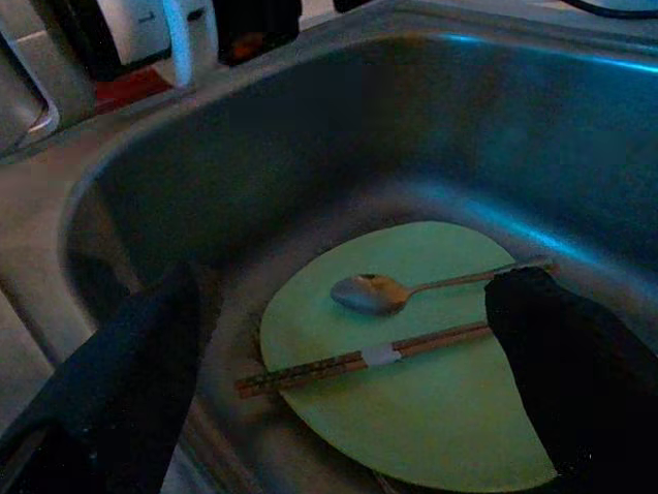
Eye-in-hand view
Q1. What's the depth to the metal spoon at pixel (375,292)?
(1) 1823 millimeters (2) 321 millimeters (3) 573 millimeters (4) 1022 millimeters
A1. (2)

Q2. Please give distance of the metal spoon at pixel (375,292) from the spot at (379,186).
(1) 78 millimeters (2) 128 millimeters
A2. (2)

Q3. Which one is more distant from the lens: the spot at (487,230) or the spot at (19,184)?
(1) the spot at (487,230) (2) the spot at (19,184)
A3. (1)

